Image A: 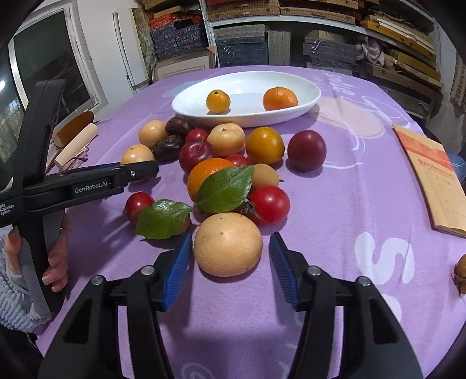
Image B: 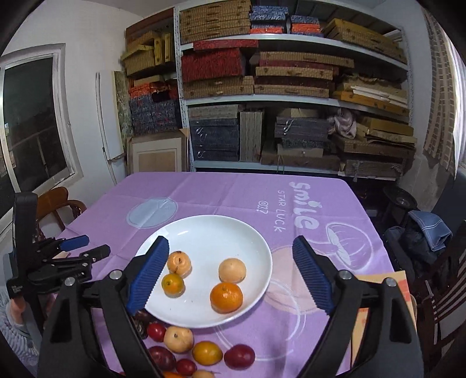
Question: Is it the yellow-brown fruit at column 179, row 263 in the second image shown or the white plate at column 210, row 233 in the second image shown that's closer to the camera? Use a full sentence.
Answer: Between the yellow-brown fruit at column 179, row 263 in the second image shown and the white plate at column 210, row 233 in the second image shown, the one more in the foreground is the yellow-brown fruit.

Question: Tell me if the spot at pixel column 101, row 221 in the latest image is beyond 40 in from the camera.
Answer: No

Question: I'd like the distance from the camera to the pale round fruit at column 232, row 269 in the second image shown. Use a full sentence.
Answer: The camera is separated from the pale round fruit at column 232, row 269 in the second image shown by 10.8 in.

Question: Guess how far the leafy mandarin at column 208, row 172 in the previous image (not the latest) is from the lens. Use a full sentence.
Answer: The leafy mandarin at column 208, row 172 in the previous image (not the latest) is at a depth of 5.1 in.

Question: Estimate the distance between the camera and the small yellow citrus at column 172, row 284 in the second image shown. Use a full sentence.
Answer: The estimated depth of the small yellow citrus at column 172, row 284 in the second image shown from the camera is 9.8 in.

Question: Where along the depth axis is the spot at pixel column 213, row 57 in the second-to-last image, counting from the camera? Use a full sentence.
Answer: Relative to the camera, the spot at pixel column 213, row 57 in the second-to-last image sits at a depth of 42.2 in.

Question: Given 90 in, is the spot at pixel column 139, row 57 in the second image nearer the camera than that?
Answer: Yes

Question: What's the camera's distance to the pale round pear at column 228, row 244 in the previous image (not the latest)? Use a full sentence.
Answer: Seen from the camera, the pale round pear at column 228, row 244 in the previous image (not the latest) lies at a depth of 4.0 in.

